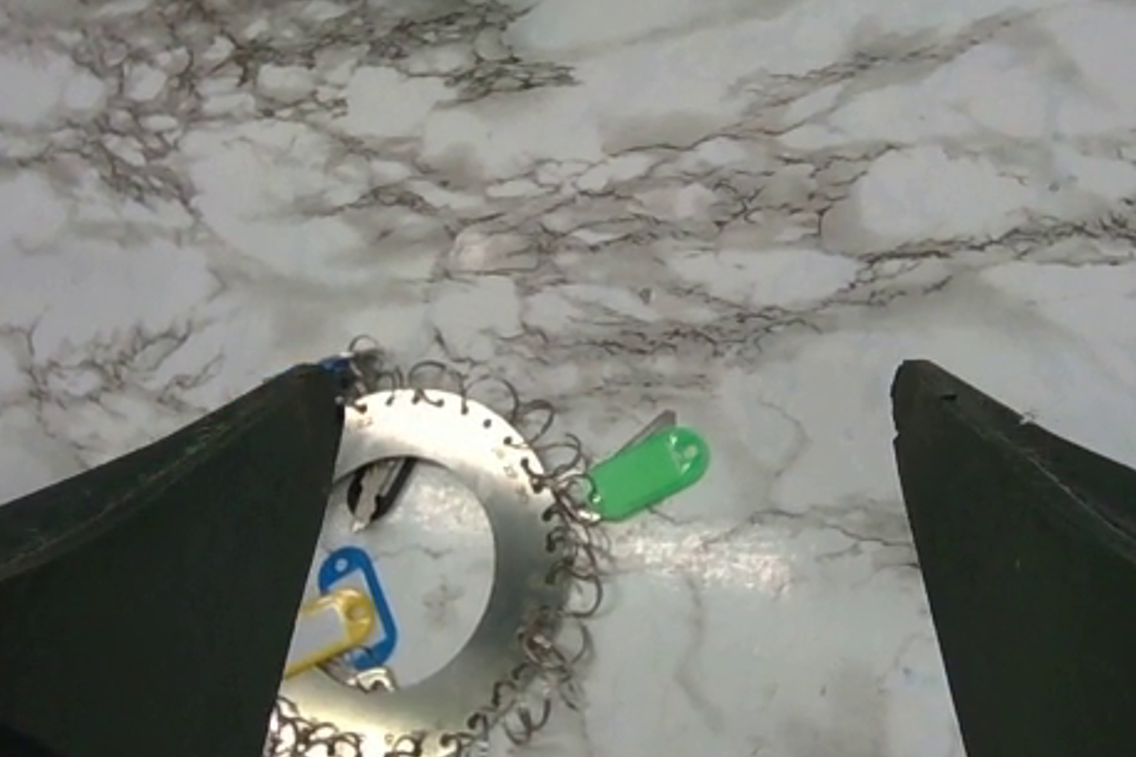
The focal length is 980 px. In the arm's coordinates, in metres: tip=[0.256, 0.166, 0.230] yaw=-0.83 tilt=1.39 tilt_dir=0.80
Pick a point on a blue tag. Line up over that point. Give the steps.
Blue tag: at (348, 564)
Spot straight below the gripper: (804, 615)
Gap right in the image: about -0.176 m
Gap up in the image: about 0.027 m
Image right, in the arm's axes = (cos(yaw), sin(yaw)) = (cos(-0.83), sin(-0.83)) = (0.675, -0.738)
Image up, in the arm's axes = (-sin(yaw), cos(yaw)) = (0.738, 0.675)
Move = gap right * image right + gap up * image up = -0.176 * (0.675, -0.738) + 0.027 * (0.738, 0.675) = (-0.099, 0.148) m
New position = tip + move = (0.256, 0.166) + (-0.099, 0.148) = (0.157, 0.314) m
Length of the move = sqrt((-0.099)^2 + 0.148^2) = 0.178 m
Lined up already (within 0.02 m)? 0.178 >= 0.02, so no
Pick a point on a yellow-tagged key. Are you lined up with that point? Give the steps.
Yellow-tagged key: at (336, 621)
Spot straight below the gripper: (804, 615)
Gap right in the image: about -0.178 m
Gap up in the image: about 0.006 m
Image right, in the arm's axes = (cos(yaw), sin(yaw)) = (cos(-0.83), sin(-0.83)) = (0.675, -0.738)
Image up, in the arm's axes = (-sin(yaw), cos(yaw)) = (0.738, 0.675)
Move = gap right * image right + gap up * image up = -0.178 * (0.675, -0.738) + 0.006 * (0.738, 0.675) = (-0.116, 0.135) m
New position = tip + move = (0.256, 0.166) + (-0.116, 0.135) = (0.140, 0.301) m
Length of the move = sqrt((-0.116)^2 + 0.135^2) = 0.178 m
Lined up (within 0.02 m)? 0.178 >= 0.02, so no
